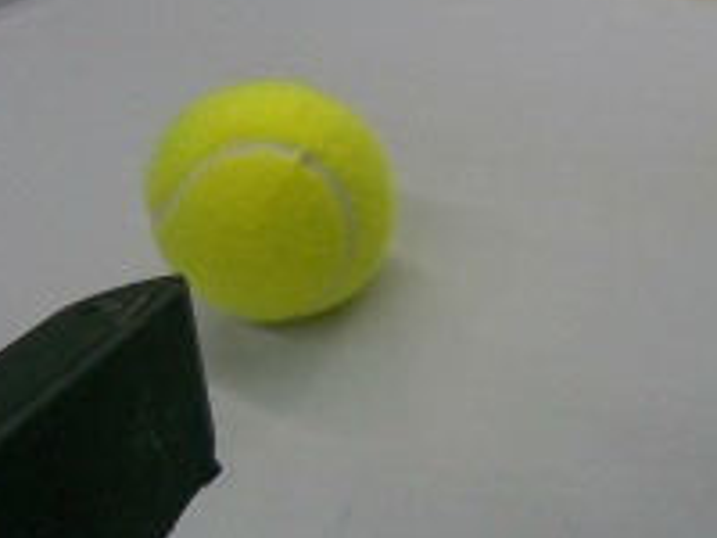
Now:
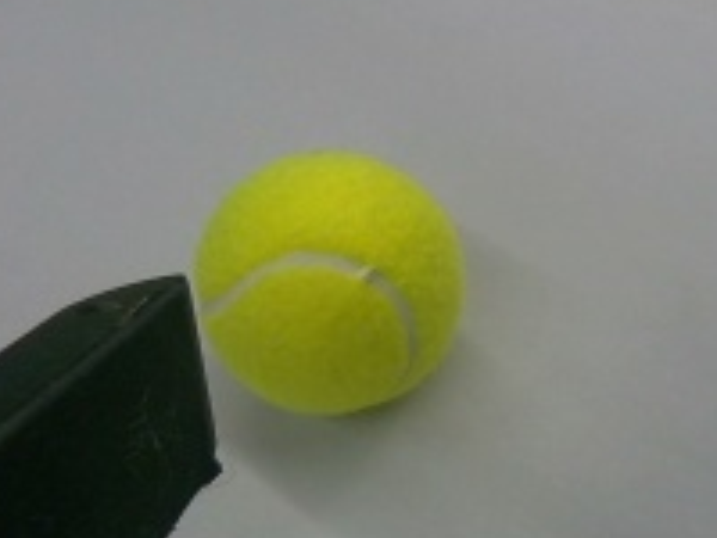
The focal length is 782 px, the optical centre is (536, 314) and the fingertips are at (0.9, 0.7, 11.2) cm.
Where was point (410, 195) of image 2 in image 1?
[334, 104]
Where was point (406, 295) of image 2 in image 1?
[338, 178]
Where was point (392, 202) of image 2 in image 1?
[319, 104]
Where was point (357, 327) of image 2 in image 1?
[296, 203]
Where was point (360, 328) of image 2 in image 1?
[298, 203]
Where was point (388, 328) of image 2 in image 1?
[325, 205]
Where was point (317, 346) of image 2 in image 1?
[260, 222]
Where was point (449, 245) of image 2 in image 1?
[373, 146]
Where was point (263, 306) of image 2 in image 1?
[208, 193]
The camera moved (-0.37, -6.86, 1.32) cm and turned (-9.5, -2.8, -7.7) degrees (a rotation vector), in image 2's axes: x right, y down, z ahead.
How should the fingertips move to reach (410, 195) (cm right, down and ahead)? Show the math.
Same point in image 1: (334, 104)
Lens distortion: small
With the camera's turn undone = (334, 104) rotated by (9.5, 2.8, 7.7) degrees = (403, -64)
Parallax in y = -64 - 195 = -259 px
Pixels from centre = -64 - 314 = -378 px
Depth = (focal length × move down - pixels from centre × move ahead) / parallax = (782 × (-6.86) - (-378) × 1.32) / (-259) = (-5364.52 - (-498.96)) / (-259) = -4865.56 / (-259) = 18.8 cm
Right of the camera = (x - centre x) × depth / focal length = (410 - 536) × 18.8 / 782 = -3.0 cm
Down from the camera = (y - centre y) × depth / focal length = (195 - 314) × 18.8 / 782 = -2.9 cm
From the fingertips = (right, down, depth) - fingertips = (-3.0, -2.9, 18.8) - (0.9, 0.7, 11.2) = (-3.9, -3.6, 7.6) cm
Would closing now pinch that exact spot? no
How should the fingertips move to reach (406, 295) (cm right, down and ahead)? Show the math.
Same point in image 1: (338, 178)
Lens distortion: small
With the camera's turn undone = (338, 178) rotated by (9.5, 2.8, 7.7) degrees = (399, 18)
Parallax in y = 18 - 295 = -277 px
Pixels from centre = 18 - 314 = -296 px
Depth = (focal length × move down - pixels from centre × move ahead) / parallax = (782 × (-6.86) - (-296) × 1.32) / (-277) = (-5364.52 - (-390.72)) / (-277) = -4973.8 / (-277) = 18.0 cm
Right of the camera = (x - centre x) × depth / focal length = (406 - 536) × 18.0 / 782 = -3.0 cm
Down from the camera = (y - centre y) × depth / focal length = (295 - 314) × 18.0 / 782 = -0.4 cm
From the fingertips = (right, down, depth) - fingertips = (-3.0, -0.4, 18.0) - (0.9, 0.7, 11.2) = (-3.9, -1.1, 6.8) cm
Would closing now pinch that exact spot? no
